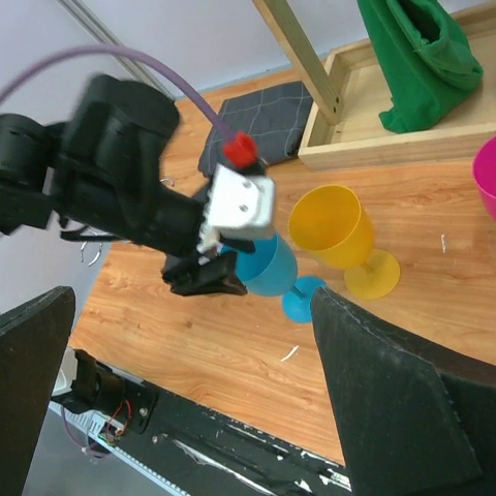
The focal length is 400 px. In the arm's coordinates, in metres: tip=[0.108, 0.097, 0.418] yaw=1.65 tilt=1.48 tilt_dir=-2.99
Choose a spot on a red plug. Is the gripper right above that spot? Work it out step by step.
Red plug: at (240, 150)
Spot straight below the gripper: (432, 437)
Error right in the image ≈ -0.020 m
Error up in the image ≈ 0.156 m
Image right, in the arm's axes = (cos(yaw), sin(yaw)) = (cos(1.65), sin(1.65)) = (-0.079, 0.997)
Image up, in the arm's axes = (-sin(yaw), cos(yaw)) = (-0.997, -0.079)
Move = error right * image right + error up * image up = -0.020 * (-0.079, 0.997) + 0.156 * (-0.997, -0.079) = (-0.154, -0.032) m
New position = tip + move = (0.108, 0.097) + (-0.154, -0.032) = (-0.046, 0.065) m
Length of the move = sqrt((-0.154)^2 + (-0.032)^2) = 0.157 m
Lined up (within 0.02 m)? 0.157 >= 0.02, so no
